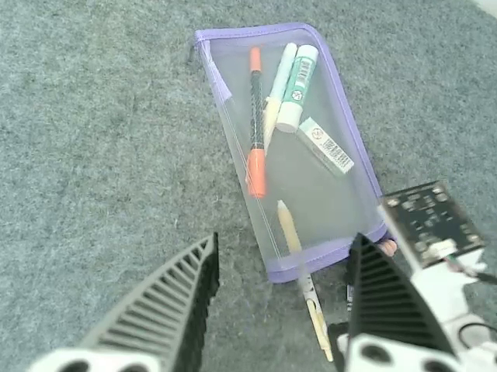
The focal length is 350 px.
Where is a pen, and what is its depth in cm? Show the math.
Pixel: (256, 162)
Edge pixels: (251, 49), (257, 197)
Apparent span = √((257 - 251)² + (197 - 49)²) = 148 px
True span ≈ 14.0 cm
Depth = focal length · true span / apparent span = 350 · 14.0 / 148 = 33.1 cm
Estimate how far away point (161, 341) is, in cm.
8.0
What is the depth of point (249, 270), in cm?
29.7
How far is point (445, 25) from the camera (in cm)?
39.4
